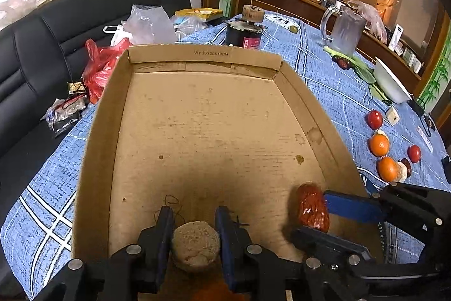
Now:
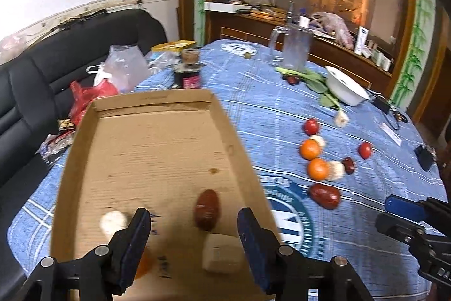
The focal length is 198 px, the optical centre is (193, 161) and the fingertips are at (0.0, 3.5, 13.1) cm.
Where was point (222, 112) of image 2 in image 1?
[301, 84]
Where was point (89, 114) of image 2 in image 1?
[121, 67]
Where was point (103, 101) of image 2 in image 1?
[141, 50]
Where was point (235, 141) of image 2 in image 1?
[326, 123]
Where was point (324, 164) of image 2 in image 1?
[395, 164]
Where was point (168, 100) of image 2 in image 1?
[229, 59]
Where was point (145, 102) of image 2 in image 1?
[199, 58]
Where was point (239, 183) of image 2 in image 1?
[327, 178]
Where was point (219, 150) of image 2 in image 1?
[299, 132]
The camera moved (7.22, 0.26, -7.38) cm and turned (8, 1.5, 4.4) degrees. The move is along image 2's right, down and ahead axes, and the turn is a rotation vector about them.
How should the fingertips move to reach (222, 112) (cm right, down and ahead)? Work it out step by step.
In image 1: (301, 84)
Lens distortion: too large to triangulate
Depth by eye ≈ 28.2 cm
Right of the camera ≈ 4.2 cm
Down from the camera ≈ -7.2 cm
Offset = (right, down, depth) − fingertips = (4.2, -7.2, 28.2) − (0.0, 3.5, 13.1) = (4.2, -10.7, 15.1) cm
Would the fingertips close on that exact spot? no
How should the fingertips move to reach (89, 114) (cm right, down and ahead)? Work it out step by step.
In image 1: (121, 67)
Lens distortion: too large to triangulate
Depth by eye ≈ 27.0 cm
Right of the camera ≈ -16.2 cm
Down from the camera ≈ -7.2 cm
Offset = (right, down, depth) − fingertips = (-16.2, -7.2, 27.0) − (0.0, 3.5, 13.1) = (-16.2, -10.7, 13.9) cm
Would the fingertips close on that exact spot? no
